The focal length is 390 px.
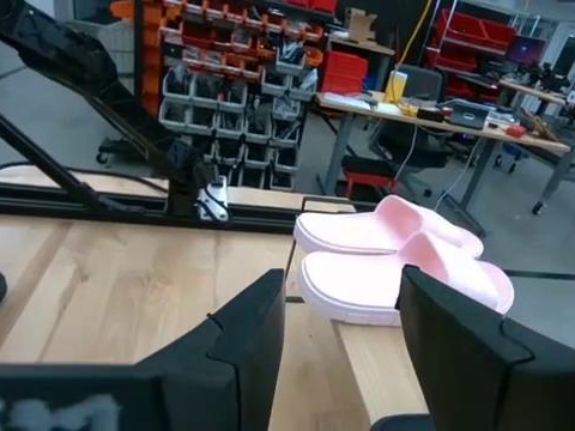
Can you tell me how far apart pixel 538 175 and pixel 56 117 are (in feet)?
16.360

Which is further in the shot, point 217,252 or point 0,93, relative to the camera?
point 0,93

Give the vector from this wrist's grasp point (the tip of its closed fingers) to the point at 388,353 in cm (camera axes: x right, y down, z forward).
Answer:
(7.5, 10.3, 22.8)

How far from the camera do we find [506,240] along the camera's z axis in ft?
9.307

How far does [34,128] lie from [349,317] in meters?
3.341

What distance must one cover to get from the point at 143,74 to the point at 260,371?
2.587 metres

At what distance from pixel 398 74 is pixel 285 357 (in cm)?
231.9

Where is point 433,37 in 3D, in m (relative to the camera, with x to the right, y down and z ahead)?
(1.726, -2.104, 4.484)

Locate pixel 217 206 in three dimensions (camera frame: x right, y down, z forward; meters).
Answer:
(-0.132, -0.017, 0.743)

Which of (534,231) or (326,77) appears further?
(534,231)

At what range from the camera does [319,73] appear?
7.518ft

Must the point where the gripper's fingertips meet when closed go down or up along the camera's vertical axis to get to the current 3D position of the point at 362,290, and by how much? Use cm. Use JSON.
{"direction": "down", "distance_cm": 5.2}

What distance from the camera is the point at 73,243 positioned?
24.53 inches

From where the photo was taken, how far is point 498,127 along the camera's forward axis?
250.0 centimetres

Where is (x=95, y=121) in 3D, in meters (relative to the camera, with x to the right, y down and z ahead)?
(-1.610, -0.789, 3.301)

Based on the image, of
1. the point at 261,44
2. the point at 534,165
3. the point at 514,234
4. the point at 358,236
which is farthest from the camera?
the point at 534,165

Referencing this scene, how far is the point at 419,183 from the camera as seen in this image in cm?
333.7

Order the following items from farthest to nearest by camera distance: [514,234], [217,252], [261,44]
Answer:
1. [514,234]
2. [261,44]
3. [217,252]

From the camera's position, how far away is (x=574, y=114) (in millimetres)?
3083

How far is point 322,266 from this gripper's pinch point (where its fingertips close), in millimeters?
272

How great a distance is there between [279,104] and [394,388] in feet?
6.863

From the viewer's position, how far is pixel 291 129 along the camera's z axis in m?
2.339

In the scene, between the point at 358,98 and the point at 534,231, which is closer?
the point at 358,98

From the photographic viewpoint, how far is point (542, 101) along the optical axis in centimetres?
354.8

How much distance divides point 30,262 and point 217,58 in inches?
73.18

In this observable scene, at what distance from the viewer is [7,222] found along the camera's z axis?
638 mm

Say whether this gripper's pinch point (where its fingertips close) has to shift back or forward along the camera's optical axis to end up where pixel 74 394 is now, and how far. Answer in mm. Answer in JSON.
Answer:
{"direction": "back", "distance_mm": 73}
